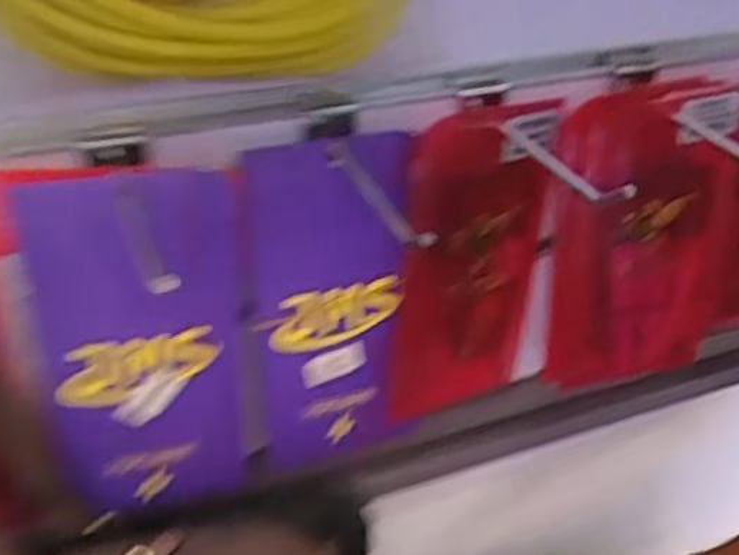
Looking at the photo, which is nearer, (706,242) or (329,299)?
(329,299)

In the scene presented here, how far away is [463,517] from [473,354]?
206 millimetres

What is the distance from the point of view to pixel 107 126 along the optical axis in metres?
0.304

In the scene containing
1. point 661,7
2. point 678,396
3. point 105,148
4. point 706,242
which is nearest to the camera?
point 105,148

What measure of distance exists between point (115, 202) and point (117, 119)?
0.101ft

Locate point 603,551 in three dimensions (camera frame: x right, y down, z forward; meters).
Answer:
(0.198, 0.231, 0.679)

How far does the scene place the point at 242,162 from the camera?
0.331m

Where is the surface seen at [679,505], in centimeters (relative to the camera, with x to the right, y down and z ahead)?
(26.3, 19.3, 68.0)

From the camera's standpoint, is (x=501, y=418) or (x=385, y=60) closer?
(x=385, y=60)

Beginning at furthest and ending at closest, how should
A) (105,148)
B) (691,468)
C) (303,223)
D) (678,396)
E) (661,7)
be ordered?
(691,468) → (678,396) → (661,7) → (303,223) → (105,148)

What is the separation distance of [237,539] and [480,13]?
24.5 cm

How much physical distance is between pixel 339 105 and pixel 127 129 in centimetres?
8.5

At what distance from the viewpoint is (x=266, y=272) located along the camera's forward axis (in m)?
0.364

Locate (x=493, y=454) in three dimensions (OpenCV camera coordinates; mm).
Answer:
(80, 113, 516)

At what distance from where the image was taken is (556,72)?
38.0cm

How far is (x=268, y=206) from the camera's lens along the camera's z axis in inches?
13.11

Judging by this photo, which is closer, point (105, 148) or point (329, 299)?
point (105, 148)

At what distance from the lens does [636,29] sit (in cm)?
46.7

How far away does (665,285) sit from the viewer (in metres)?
0.428

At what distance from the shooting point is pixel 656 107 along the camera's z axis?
378 millimetres

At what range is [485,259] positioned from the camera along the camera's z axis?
1.277 ft

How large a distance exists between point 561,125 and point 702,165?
0.078m

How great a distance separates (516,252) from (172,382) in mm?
176
